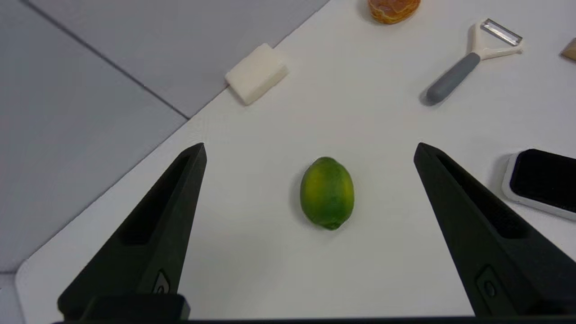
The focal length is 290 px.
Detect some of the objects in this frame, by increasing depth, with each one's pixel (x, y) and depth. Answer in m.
- black and white device: [546, 182], 0.312 m
- green lime: [327, 195], 0.329 m
- grey vegetable peeler: [448, 82], 0.371 m
- white sponge: [263, 68], 0.441 m

